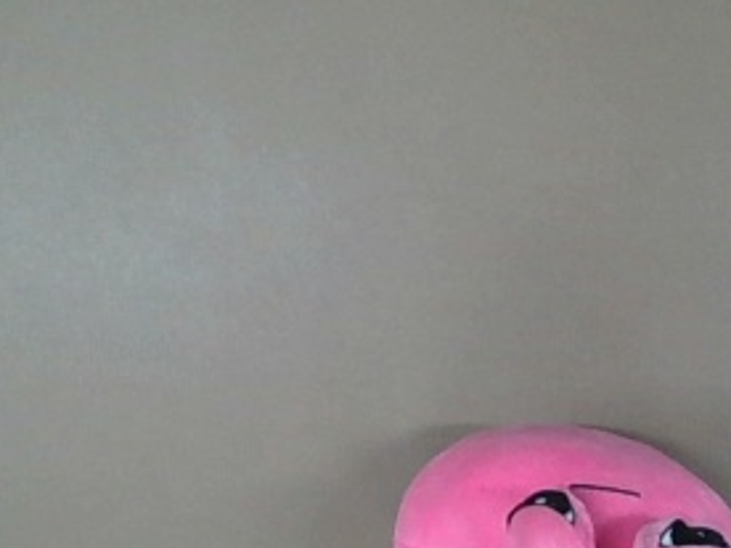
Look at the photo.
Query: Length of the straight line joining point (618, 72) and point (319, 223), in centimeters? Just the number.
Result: 20.0
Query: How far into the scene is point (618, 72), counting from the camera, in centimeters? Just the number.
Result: 62.0
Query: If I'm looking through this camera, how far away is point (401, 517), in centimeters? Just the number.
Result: 54.2
